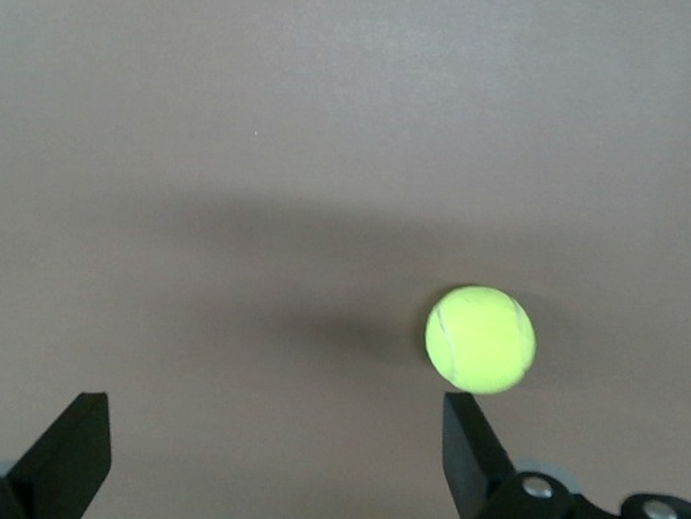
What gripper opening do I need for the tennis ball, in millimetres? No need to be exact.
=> 64 millimetres.
